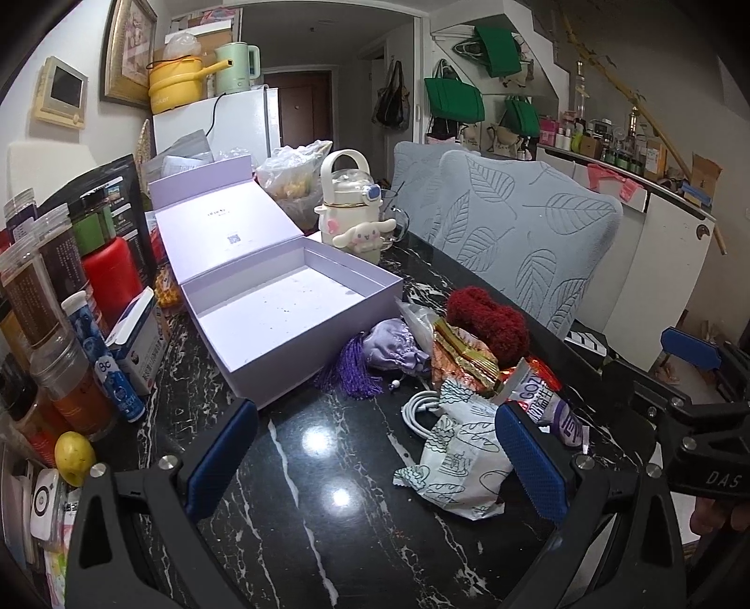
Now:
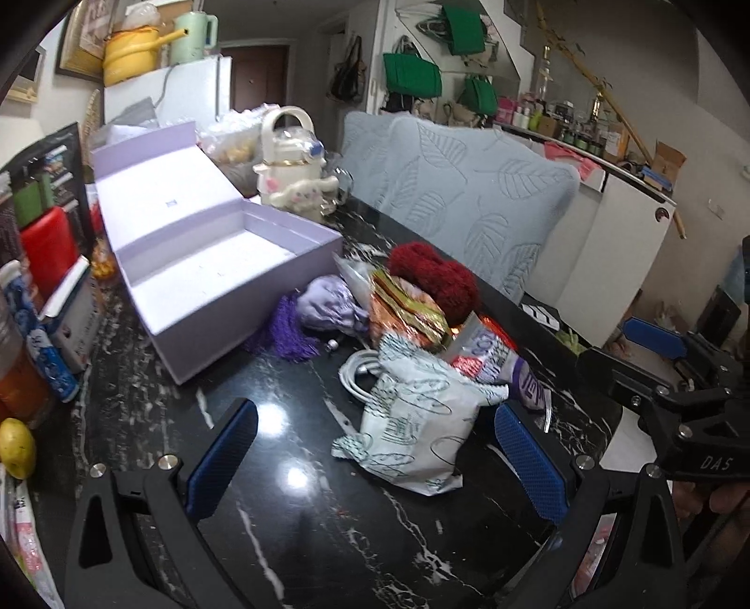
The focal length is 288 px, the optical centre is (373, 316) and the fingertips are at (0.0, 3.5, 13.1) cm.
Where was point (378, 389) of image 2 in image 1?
[438, 428]
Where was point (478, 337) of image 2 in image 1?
[526, 381]
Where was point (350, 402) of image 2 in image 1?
[411, 437]
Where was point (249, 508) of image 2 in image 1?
[314, 527]
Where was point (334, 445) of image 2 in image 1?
[395, 475]
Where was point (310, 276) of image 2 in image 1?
[375, 319]
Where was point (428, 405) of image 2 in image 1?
[480, 444]
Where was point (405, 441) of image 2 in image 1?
[458, 473]
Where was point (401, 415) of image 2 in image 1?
[457, 452]
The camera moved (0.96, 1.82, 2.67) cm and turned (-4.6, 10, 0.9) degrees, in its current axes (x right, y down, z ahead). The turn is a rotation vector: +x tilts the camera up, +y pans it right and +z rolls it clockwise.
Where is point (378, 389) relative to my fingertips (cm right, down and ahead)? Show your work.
Same point in image 1: (438, 428)
Lens distortion: too large to triangulate
Depth by eye ≈ 18.0 cm
Right of the camera = (x - centre x) × depth / focal length = (378 - 373) × 18.0 / 288 = 0.3 cm
Down from the camera = (y - centre y) × depth / focal length = (389 - 316) × 18.0 / 288 = 4.6 cm
From the fingertips = (right, down, depth) - fingertips = (0.3, 4.6, 18.0) - (0.0, 3.5, 13.1) = (0.3, 1.1, 4.9) cm
Would closing now pinch that exact spot? no
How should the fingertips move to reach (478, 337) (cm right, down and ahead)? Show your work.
Same point in image 1: (526, 381)
Lens distortion: too large to triangulate
Depth by eye ≈ 20.4 cm
Right of the camera ≈ 7.8 cm
Down from the camera ≈ 1.5 cm
From the fingertips = (right, down, depth) - fingertips = (7.8, 1.5, 20.4) - (0.0, 3.5, 13.1) = (7.8, -2.0, 7.3) cm
Would closing now pinch that exact spot? no
